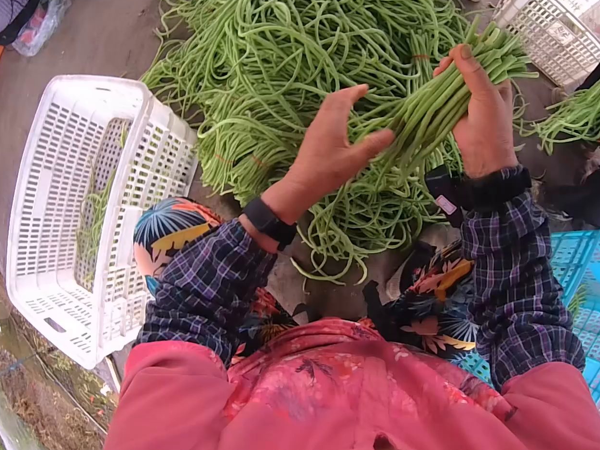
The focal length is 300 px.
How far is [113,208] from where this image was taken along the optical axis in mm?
478

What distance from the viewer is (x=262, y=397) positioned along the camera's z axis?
216mm

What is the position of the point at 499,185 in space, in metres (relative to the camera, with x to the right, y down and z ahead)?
(0.187, -0.037, 0.231)

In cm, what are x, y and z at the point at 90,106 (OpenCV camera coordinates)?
(-66.4, -35.2, 68.9)

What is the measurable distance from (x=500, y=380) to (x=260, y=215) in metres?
0.297

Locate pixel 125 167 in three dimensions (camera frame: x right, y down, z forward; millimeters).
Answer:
(-332, -104, 479)

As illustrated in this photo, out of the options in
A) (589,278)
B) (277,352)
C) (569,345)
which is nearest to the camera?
(569,345)

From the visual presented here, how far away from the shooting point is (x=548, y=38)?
1.973 feet

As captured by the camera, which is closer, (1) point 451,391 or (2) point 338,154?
(1) point 451,391

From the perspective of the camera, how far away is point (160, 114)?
0.560 metres

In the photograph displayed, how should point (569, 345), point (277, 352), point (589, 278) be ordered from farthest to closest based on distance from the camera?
point (589, 278), point (277, 352), point (569, 345)

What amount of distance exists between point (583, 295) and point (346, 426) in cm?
105.9

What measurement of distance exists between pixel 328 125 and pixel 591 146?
1100 millimetres

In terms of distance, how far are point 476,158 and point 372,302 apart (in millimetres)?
338

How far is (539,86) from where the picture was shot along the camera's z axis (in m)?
0.751

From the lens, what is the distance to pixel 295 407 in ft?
0.751

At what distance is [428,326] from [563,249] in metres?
0.502

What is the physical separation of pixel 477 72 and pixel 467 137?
0.069m

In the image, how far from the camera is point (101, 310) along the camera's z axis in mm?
502

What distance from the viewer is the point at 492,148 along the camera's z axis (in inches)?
8.95

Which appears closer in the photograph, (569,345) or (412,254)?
(569,345)

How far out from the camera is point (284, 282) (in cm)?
76.2

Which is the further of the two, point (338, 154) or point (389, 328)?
point (389, 328)
